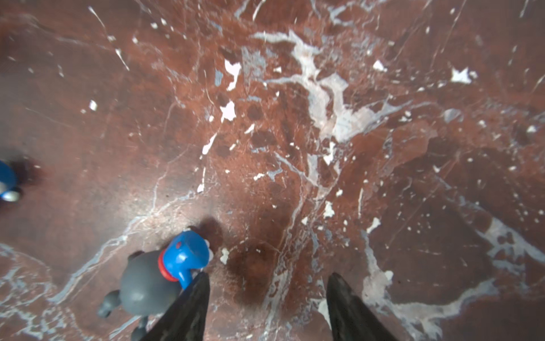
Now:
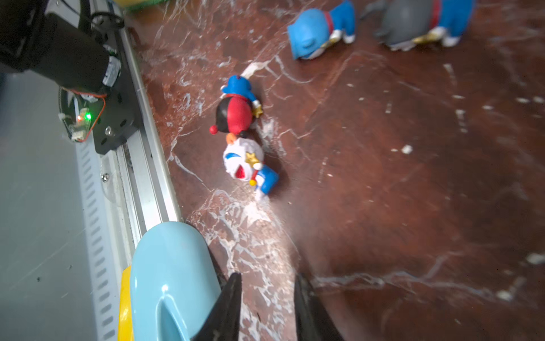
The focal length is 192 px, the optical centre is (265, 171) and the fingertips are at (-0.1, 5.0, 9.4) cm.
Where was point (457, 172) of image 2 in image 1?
[137, 107]
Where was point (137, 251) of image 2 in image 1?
out of view
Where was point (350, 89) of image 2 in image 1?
[16, 64]
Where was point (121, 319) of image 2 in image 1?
out of view
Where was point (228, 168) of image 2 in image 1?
out of view
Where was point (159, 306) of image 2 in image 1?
out of view
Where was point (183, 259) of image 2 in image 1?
out of view
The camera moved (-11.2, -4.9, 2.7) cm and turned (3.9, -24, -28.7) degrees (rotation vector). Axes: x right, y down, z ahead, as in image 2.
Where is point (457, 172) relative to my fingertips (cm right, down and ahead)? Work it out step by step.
In image 1: (137, 107)
Lens distortion: small
Corrected for the turn = (137, 107) rotated by (-3.9, 24, 28.7) degrees = (266, 101)
Parallax in x = 266 - 457 = -191 px
Pixels from centre = 266 - 265 = 1 px
Depth = (focal length * move right - pixels from centre * move ahead) / parallax = (192 * (-11.2) - 1 * 2.7) / (-191) = (-2150.4 - 2.7) / (-191) = -2153.1 / (-191) = 11.3 cm
Right of the camera = (x - centre x) * depth / focal length = (457 - 265) * 11.3 / 192 = 11.3 cm
Down from the camera = (y - centre y) * depth / focal length = (172 - 171) * 11.3 / 192 = 0.1 cm
Offset = (right, down, depth) - fingertips = (11.3, 0.1, 11.3) - (-0.1, 5.0, 9.4) = (11.4, -4.9, 1.9) cm
If I closed now, would that point be between the fingertips? no
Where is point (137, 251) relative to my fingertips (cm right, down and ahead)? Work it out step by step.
In image 1: out of view, so can't triangulate
Depth: about 16.5 cm
Right of the camera: about -11.0 cm
Down from the camera: about 6.4 cm
Offset = (right, down, depth) - fingertips = (-11.0, 6.4, 16.5) - (-0.1, 5.0, 9.4) = (-10.9, 1.4, 7.1) cm
If I closed now, would that point be between the fingertips? no
